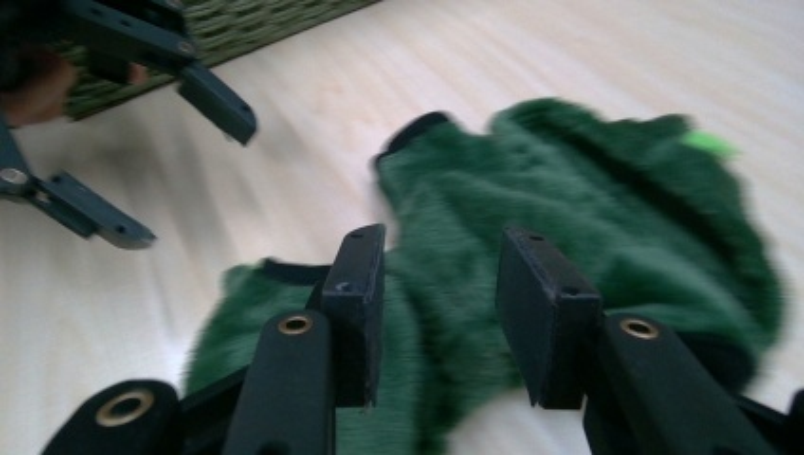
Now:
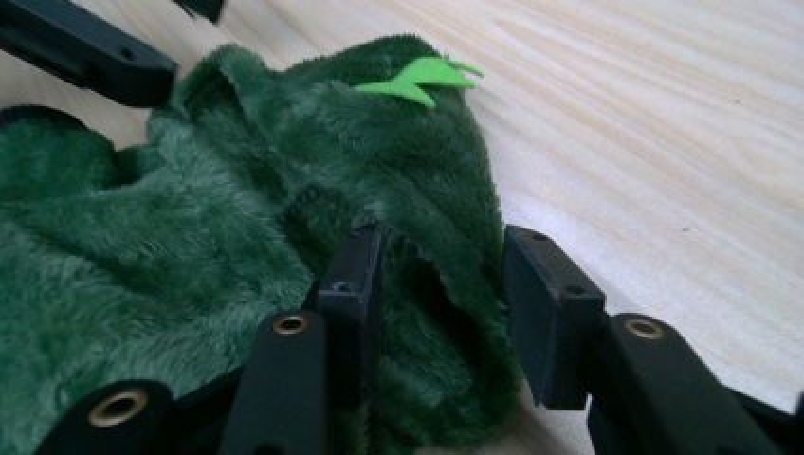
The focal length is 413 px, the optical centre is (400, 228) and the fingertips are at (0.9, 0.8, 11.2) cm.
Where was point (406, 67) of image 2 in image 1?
[688, 134]
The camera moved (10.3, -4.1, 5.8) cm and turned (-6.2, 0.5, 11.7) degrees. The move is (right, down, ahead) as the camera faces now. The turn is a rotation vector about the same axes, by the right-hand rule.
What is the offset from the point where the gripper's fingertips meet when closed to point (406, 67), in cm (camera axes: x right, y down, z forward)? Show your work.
Match in image 1: (688, 134)
Lens distortion: small
Corrected for the turn = (688, 134) rotated by (6.2, -0.5, -11.7) degrees = (663, 28)
Shift in x = 663 - 406 = 257 px
Pixels from centre = 663 - 400 = 263 px
Depth = (focal length · move right - pixels from centre · move ahead) / shift = (413 · 10.3 - 263 · 5.8) / 257 = (4253.9 - 1525.4) / 257 = 2728.5 / 257 = 10.6 cm
Right of the camera = (x - centre x) · depth / focal length = (406 - 400) · 10.6 / 413 = 0.2 cm
Down from the camera = (y - centre y) · depth / focal length = (67 - 228) · 10.6 / 413 = -4.1 cm
Offset = (right, down, depth) - fingertips = (0.2, -4.1, 10.6) - (0.9, 0.8, 11.2) = (-0.7, -4.9, -0.6) cm
Between the fingers? no
